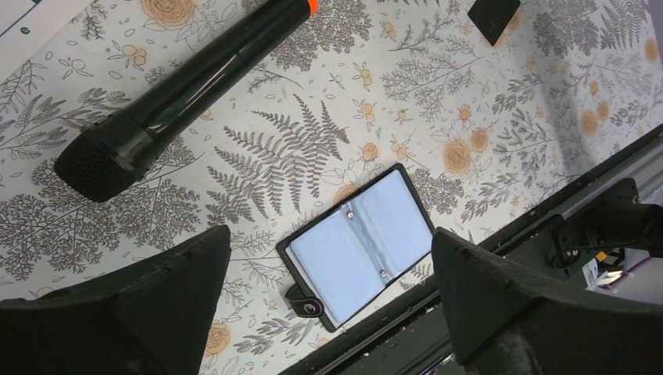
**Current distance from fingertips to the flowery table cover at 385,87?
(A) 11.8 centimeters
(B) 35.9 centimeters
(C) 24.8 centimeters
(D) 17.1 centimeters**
(C)

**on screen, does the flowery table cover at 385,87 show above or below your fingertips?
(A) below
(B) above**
(B)

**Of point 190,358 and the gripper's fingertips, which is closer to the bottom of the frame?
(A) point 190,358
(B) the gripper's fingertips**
(A)

